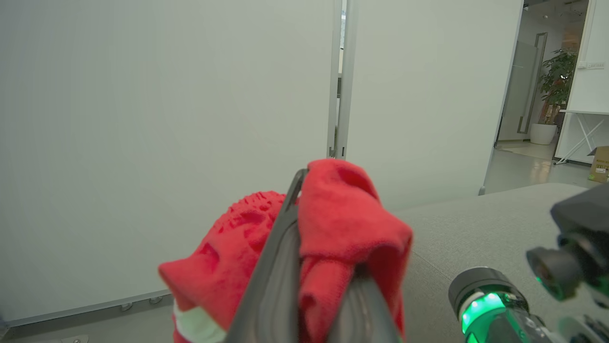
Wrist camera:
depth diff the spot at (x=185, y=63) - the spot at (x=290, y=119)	-0.16 m.
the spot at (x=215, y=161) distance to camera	0.68 m.
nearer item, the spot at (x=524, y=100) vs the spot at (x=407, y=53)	The spot at (x=407, y=53).
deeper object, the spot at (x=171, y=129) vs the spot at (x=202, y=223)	The spot at (x=202, y=223).
